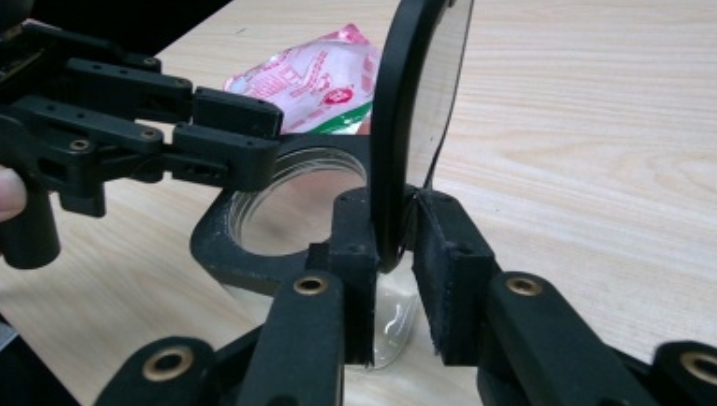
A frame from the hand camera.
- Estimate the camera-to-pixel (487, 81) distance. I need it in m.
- Its depth is about 0.313 meters.
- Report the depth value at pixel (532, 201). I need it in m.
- Close to 0.227 meters.
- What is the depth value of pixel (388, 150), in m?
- Looks like 0.079 meters.
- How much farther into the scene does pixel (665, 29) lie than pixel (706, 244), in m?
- Something like 0.113 meters.
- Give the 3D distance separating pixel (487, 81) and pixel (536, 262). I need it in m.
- Around 0.166 meters, point to point.
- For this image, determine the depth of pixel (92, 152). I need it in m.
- Roughly 0.134 meters from the viewpoint.
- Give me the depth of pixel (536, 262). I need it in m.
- 0.202 meters from the camera.
